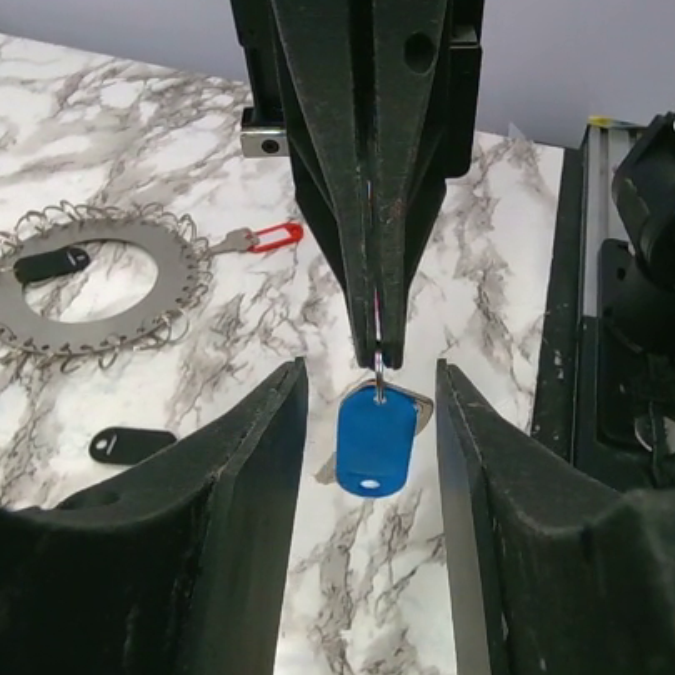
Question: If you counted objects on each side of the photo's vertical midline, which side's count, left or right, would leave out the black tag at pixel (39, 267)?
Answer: right

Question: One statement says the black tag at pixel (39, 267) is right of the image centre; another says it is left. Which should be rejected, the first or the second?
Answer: the first

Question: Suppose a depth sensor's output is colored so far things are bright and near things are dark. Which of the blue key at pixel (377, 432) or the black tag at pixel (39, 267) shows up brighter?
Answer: the black tag

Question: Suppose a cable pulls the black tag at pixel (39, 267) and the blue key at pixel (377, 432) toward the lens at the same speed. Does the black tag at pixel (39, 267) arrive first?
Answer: no

